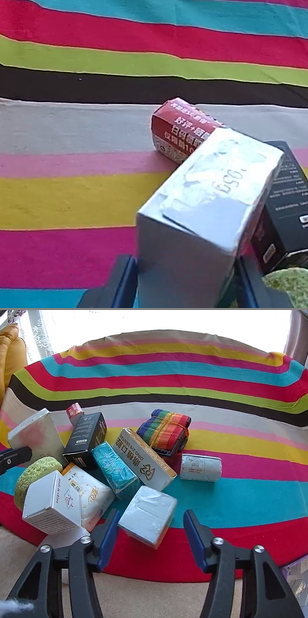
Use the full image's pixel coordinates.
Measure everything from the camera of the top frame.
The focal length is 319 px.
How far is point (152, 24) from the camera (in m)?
0.36
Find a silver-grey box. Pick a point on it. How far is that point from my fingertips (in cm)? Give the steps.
Where the fingertips would meet: pixel (185, 263), depth ≈ 13.1 cm
Silver-grey box: pixel (208, 229), depth ≈ 9.7 cm
Forward = object depth - fingertip depth = 9.7 - 13.1 = -3.4 cm
Right of the fingertips ≈ 0.7 cm
Down from the fingertips ≈ -2.0 cm
Total distance = √(forward² + right² + down²) = √((-3.4)² + 0.7² + (-2.0)²) = 4.0 cm
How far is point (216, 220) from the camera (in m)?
0.10
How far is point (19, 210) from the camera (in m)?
0.20
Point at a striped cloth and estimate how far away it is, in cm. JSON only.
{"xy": [79, 75], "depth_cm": 29.1}
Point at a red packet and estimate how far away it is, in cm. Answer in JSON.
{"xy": [182, 126], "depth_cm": 21.2}
